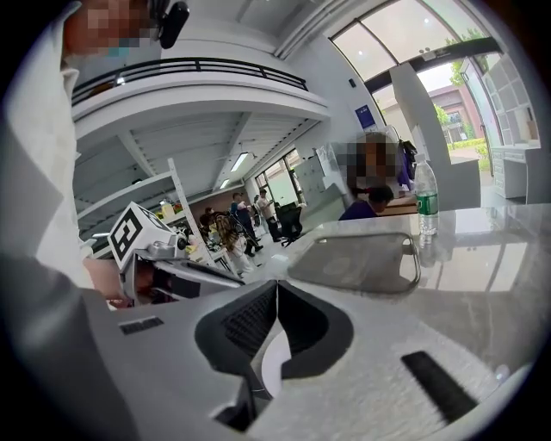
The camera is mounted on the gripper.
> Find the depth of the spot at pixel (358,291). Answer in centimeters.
23.3 cm
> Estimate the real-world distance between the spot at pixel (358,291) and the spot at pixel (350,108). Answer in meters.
3.530 m
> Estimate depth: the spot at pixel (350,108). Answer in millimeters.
2175 mm
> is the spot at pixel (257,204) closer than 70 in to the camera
No
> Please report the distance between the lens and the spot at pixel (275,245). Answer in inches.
135.0 in
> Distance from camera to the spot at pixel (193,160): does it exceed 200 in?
No
